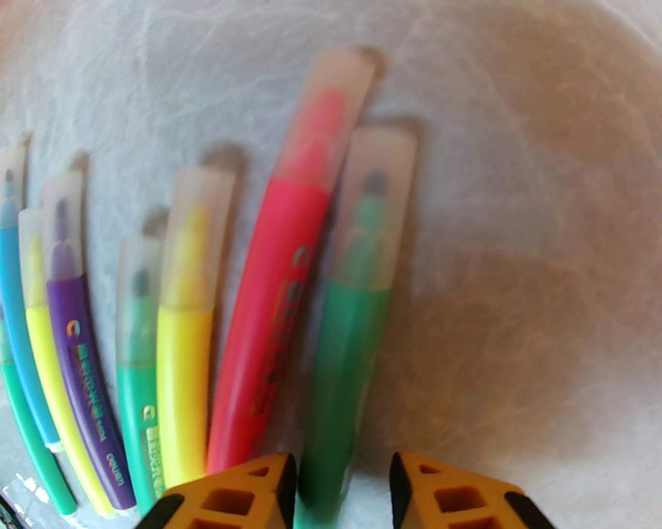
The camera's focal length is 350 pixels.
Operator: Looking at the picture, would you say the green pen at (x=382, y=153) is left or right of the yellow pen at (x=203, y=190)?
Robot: Right
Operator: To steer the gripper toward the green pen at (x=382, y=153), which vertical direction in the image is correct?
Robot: Up
